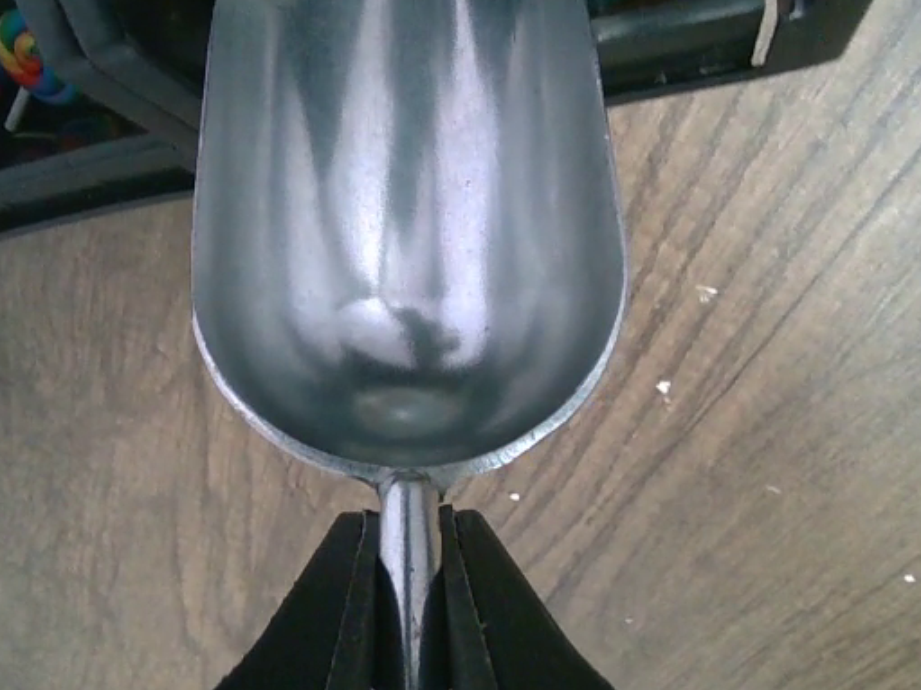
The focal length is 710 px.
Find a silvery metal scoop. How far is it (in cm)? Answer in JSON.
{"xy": [410, 240], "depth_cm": 9.2}
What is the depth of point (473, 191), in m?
0.093
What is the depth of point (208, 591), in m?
0.322
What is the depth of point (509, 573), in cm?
7.2
